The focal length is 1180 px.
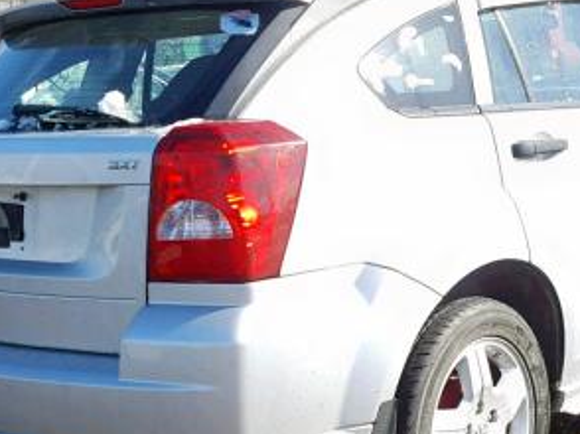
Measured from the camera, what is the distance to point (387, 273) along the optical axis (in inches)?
119

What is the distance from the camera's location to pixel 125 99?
10.4ft

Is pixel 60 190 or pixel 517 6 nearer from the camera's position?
pixel 60 190

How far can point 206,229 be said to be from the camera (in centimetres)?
283

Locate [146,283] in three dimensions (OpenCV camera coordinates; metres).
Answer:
(-0.35, 0.16, 2.90)

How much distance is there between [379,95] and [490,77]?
496mm

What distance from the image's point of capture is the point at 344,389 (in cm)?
294

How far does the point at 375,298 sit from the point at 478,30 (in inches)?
39.8

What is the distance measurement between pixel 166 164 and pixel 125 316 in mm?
393

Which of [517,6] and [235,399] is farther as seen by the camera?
[517,6]

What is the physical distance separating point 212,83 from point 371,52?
1.53 ft

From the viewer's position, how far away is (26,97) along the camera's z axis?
349cm

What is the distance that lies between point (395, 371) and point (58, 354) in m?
0.87

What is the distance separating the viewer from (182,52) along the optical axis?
324 centimetres

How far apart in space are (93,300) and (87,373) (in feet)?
0.60

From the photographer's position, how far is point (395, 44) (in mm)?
3302

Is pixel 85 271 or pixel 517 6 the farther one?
pixel 517 6

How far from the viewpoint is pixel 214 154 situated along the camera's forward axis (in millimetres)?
2835

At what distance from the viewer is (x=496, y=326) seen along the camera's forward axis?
333 centimetres

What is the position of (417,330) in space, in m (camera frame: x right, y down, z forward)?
(0.34, 0.30, 3.09)

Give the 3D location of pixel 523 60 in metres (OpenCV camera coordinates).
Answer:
(0.73, -0.49, 3.66)
